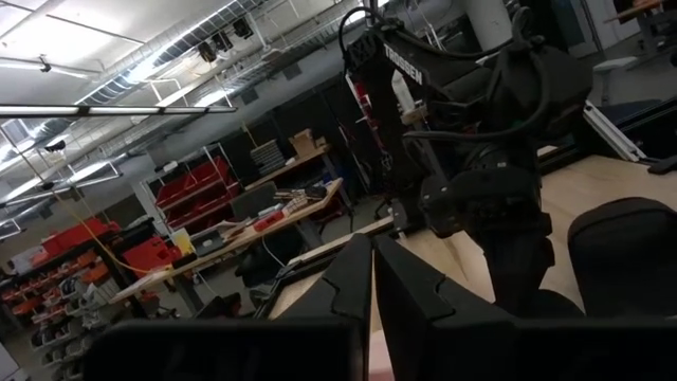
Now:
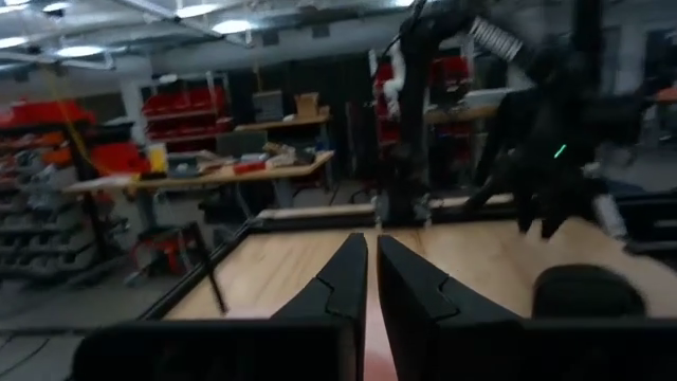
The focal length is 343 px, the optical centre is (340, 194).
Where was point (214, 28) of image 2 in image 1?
[196, 105]
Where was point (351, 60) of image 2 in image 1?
[329, 87]
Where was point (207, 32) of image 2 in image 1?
[191, 111]
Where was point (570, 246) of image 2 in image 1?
[597, 186]
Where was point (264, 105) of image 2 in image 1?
[264, 157]
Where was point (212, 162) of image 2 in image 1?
[233, 228]
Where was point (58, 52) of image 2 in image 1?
[70, 179]
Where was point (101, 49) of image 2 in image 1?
[105, 162]
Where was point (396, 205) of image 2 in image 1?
[411, 209]
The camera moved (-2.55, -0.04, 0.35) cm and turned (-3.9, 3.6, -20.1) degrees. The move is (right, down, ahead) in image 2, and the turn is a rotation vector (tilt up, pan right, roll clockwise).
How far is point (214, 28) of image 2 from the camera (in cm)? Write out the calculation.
In image 1: (196, 105)
Lens distortion: small
Without the rotation = (196, 105) rotated by (3.9, -3.6, 20.1) degrees = (212, 27)
Shift in x = 212 - 214 = -2 px, too small to triangulate
Estimated depth ~ 497.0 cm
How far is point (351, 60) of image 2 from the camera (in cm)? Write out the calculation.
In image 1: (329, 87)
Lens distortion: small
Without the rotation = (329, 87) rotated by (3.9, -3.6, 20.1) degrees = (350, 60)
Shift in x = 350 - 351 = -1 px, too small to triangulate
Estimated depth ~ 504.4 cm
